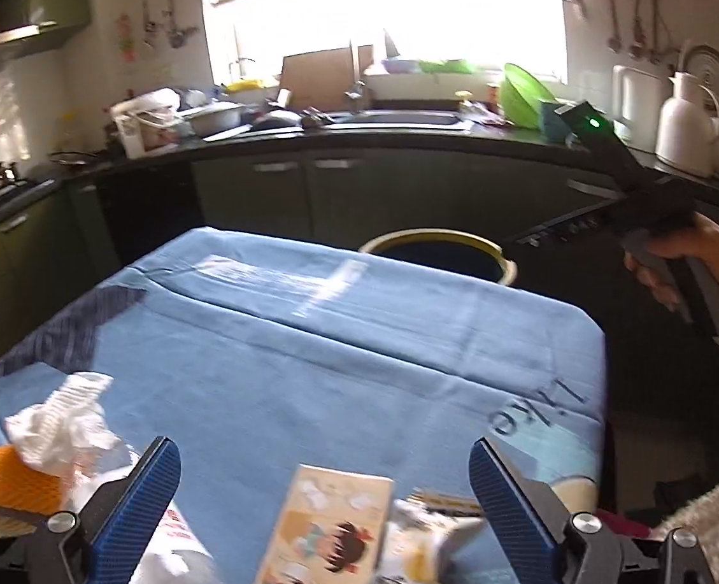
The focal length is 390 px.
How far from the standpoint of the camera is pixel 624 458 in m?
0.91

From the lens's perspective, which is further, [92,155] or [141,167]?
[92,155]

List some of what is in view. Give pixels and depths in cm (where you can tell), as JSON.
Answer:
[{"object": "blue-clothed table", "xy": [327, 355], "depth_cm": 32.5}, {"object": "orange foam net", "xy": [9, 478]}, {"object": "white tissue", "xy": [64, 424], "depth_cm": 18.8}, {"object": "crumpled wrapper", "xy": [418, 578], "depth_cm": 13.1}, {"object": "cartoon-printed carton", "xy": [321, 563], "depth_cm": 16.0}, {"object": "green basin", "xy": [526, 92], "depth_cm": 83.8}]

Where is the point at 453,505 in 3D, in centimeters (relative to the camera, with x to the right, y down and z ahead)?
(5.2, 11.2, 18.2)

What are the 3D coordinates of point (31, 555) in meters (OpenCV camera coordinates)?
(-0.063, 0.049, 0.042)

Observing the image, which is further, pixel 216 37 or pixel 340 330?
pixel 216 37

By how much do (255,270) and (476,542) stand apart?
1.258ft

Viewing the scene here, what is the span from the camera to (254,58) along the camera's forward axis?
149.2 centimetres

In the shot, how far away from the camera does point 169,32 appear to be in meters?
1.42

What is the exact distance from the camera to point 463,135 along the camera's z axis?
791 mm

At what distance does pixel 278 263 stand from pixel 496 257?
32.8 centimetres

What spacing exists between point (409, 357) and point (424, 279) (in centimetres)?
12.8

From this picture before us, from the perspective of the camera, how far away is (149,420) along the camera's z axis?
10.39 inches

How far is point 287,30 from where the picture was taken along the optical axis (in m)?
1.38

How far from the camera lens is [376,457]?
0.23 meters

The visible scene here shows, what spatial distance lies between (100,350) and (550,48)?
1.48m

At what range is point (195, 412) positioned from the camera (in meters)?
0.27

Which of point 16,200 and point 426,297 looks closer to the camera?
point 426,297
